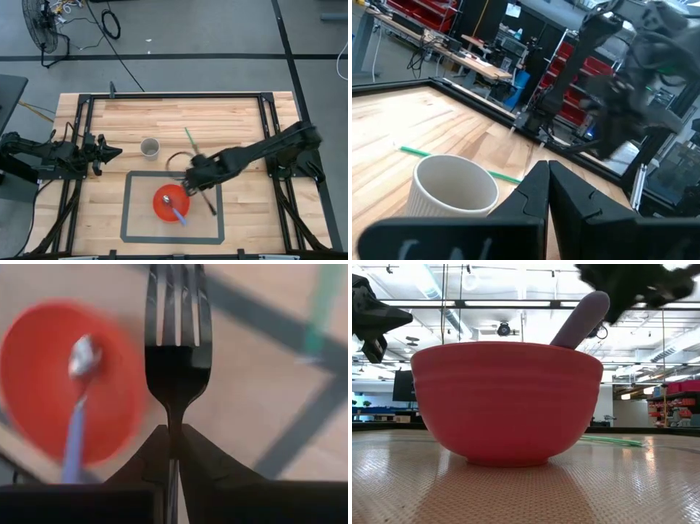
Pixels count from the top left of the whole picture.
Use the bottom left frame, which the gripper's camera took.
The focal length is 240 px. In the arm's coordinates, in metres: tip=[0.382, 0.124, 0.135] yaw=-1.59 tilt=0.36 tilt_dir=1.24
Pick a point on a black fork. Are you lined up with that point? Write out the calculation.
Black fork: pixel (175, 327)
Where the gripper would land: (209, 379)
Offset right in the picture ≈ -0.001 m
Offset up in the picture ≈ 0.048 m
Picture right, in the arm's axes = (cos(yaw), sin(yaw)) = (cos(-1.59), sin(-1.59)) = (-0.019, -1.000)
Picture up, in the arm's axes = (-sin(yaw), cos(yaw)) = (1.000, -0.019)
Move = offset right · picture right + offset up · picture up = -0.001 · (-0.019, -1.000) + 0.048 · (1.000, -0.019) = (0.048, 0.000) m
New position = tip + move = (0.382, 0.124) + (0.048, 0.000) = (0.430, 0.124) m
Distance to move = √(0.048² + 0.000²) = 0.048 m
Lined up (within 0.02 m)? 0.048 ≥ 0.02, so no
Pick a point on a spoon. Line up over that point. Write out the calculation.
Spoon: pixel (74, 436)
Where the gripper would land: (209, 379)
Offset right in the picture ≈ -0.110 m
Offset up in the picture ≈ -0.047 m
Picture right, in the arm's axes = (cos(yaw), sin(yaw)) = (cos(-1.59), sin(-1.59)) = (-0.019, -1.000)
Picture up, in the arm's axes = (-sin(yaw), cos(yaw)) = (1.000, -0.019)
Move = offset right · picture right + offset up · picture up = -0.110 · (-0.019, -1.000) + (-0.047) · (1.000, -0.019) = (-0.045, 0.111) m
New position = tip + move = (0.382, 0.124) + (-0.045, 0.111) = (0.337, 0.235) m
Distance to move = √((-0.045)² + 0.111²) = 0.120 m
Lined up before moving (within 0.02 m)? 0.120 ≥ 0.02, so no
